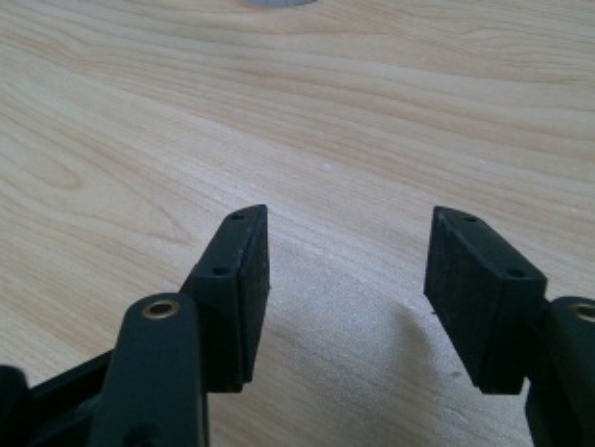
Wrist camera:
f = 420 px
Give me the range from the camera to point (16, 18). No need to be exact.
21cm.
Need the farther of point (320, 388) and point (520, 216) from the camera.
Point (520, 216).
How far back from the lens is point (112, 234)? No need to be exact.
14cm.
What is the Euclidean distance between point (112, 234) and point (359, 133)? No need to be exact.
9cm.
